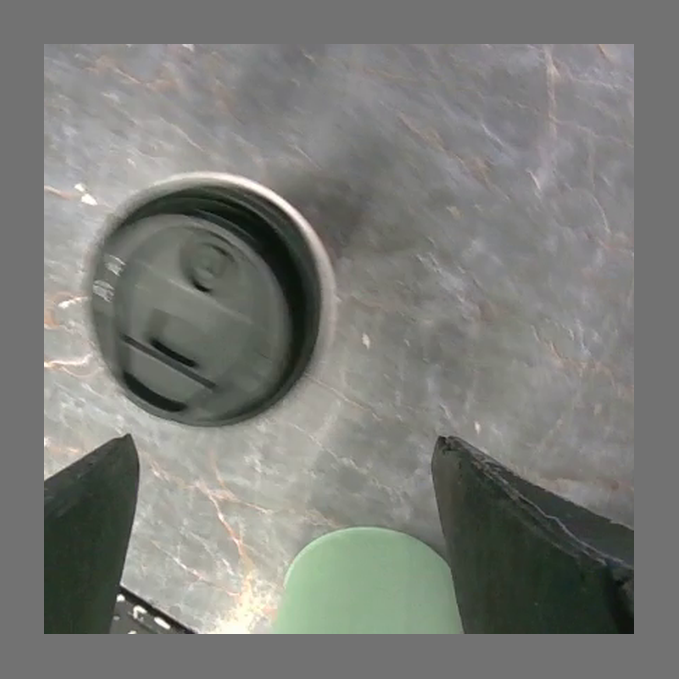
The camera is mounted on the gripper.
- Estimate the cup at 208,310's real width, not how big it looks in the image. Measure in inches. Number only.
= 3.3
